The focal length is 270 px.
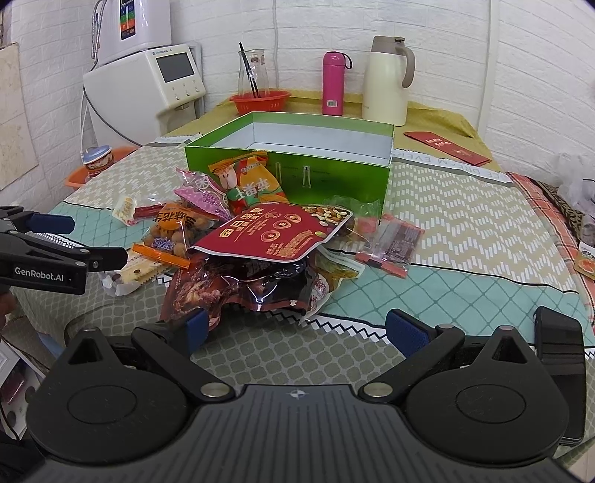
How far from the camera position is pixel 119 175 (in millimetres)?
470

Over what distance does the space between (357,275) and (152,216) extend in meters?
0.278

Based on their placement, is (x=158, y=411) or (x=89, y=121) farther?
(x=89, y=121)

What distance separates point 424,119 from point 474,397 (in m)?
0.864

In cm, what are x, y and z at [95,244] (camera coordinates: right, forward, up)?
(-27.3, 30.0, -0.3)

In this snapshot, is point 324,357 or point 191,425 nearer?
point 191,425

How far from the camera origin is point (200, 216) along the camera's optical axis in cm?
28.4

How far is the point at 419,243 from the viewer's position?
0.291 m

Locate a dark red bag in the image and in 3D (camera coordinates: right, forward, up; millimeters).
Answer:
(245,290), at (-38, 193, -34)

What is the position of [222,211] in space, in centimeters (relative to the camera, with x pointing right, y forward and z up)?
(-8.8, 31.1, 3.5)

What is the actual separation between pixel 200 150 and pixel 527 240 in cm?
47.2

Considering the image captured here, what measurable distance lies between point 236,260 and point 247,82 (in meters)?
0.703

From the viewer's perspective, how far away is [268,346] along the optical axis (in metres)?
0.200

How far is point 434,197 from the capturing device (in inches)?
14.68

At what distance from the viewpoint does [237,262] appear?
229mm

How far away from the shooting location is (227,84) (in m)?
0.857

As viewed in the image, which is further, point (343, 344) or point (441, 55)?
point (441, 55)

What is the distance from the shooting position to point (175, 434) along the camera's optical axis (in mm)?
37
